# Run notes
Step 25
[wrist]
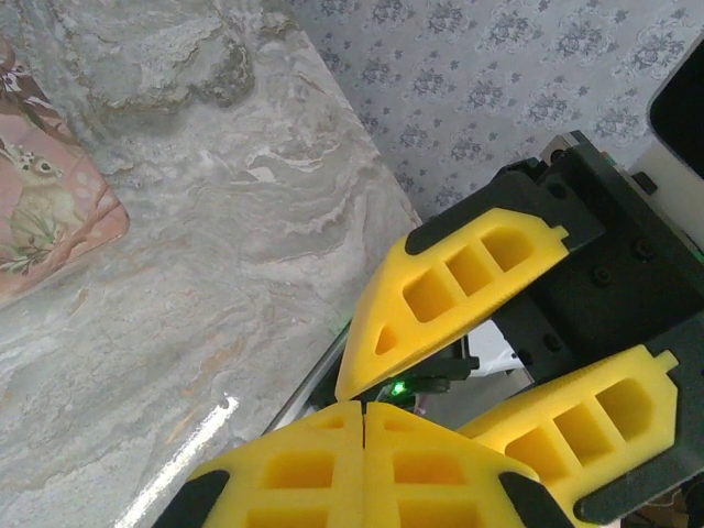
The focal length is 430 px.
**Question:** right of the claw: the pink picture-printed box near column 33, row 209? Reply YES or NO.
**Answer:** NO

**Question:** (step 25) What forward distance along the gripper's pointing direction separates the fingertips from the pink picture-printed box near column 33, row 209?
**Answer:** 6.9 inches

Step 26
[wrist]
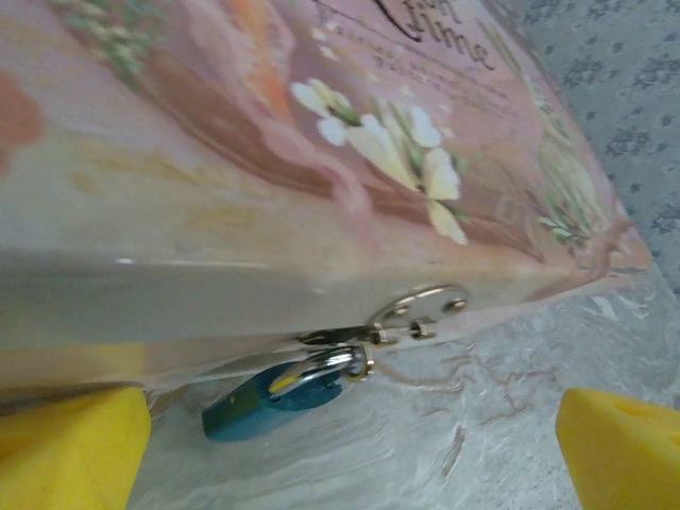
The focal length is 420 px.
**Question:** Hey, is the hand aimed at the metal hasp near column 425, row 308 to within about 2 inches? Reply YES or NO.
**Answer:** YES

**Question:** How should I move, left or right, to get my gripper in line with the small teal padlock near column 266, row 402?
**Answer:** Left

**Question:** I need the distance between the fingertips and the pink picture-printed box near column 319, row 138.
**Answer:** 2.4 inches

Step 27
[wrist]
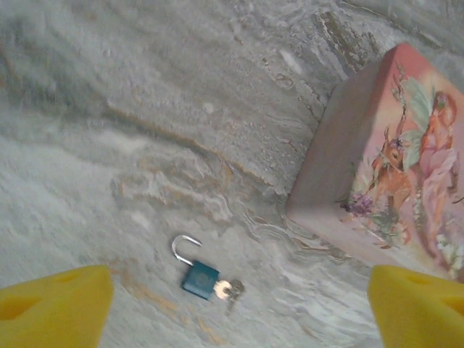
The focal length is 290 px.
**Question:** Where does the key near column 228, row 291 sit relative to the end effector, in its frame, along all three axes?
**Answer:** Left: 0.3 inches, then down: 4.9 inches, then forward: 4.3 inches

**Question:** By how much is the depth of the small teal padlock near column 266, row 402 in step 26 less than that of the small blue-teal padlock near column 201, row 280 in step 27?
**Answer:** 5.3 inches

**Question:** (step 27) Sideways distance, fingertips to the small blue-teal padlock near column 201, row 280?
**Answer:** Left: 1.2 inches

